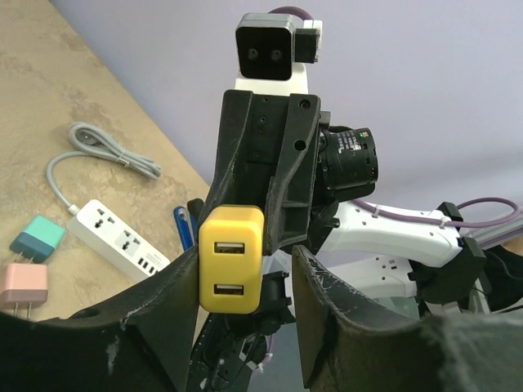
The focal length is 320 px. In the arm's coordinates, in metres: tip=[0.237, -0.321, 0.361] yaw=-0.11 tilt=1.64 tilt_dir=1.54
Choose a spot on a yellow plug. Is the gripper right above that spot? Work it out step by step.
Yellow plug: pixel (231, 233)
Spot straight below the gripper: (248, 252)
Error right in the image ≈ -0.023 m
Error up in the image ≈ -0.012 m (measured in the arm's xy plane; from this camera angle, the point appears above the landing spot)
Image right, in the arm's axes = (cos(yaw), sin(yaw)) = (cos(-0.11), sin(-0.11)) = (0.994, -0.110)
Image up, in the arm's axes = (-sin(yaw), cos(yaw)) = (0.110, 0.994)
Move = error right × image right + error up × image up = -0.023 × (0.994, -0.110) + (-0.012) × (0.110, 0.994) = (-0.024, -0.009) m
Goal = tip + move = (0.237, -0.321) + (-0.024, -0.009) = (0.213, -0.330) m
Length of the move = √((-0.024)² + (-0.009)²) = 0.026 m
Lined up (within 0.02 m)? 0.026 ≥ 0.02, so no
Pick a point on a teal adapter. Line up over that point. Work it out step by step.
Teal adapter: pixel (38, 240)
Spot straight below the gripper: (248, 252)
Error right in the image ≈ -0.046 m
Error up in the image ≈ 0.159 m
Image right, in the arm's axes = (cos(yaw), sin(yaw)) = (cos(-0.11), sin(-0.11)) = (0.994, -0.110)
Image up, in the arm's axes = (-sin(yaw), cos(yaw)) = (0.110, 0.994)
Move = error right × image right + error up × image up = -0.046 × (0.994, -0.110) + 0.159 × (0.110, 0.994) = (-0.028, 0.163) m
Goal = tip + move = (0.237, -0.321) + (-0.028, 0.163) = (0.209, -0.158) m
Length of the move = √((-0.028)² + 0.163²) = 0.165 m
Lined up already (within 0.02 m)? 0.165 ≥ 0.02, so no
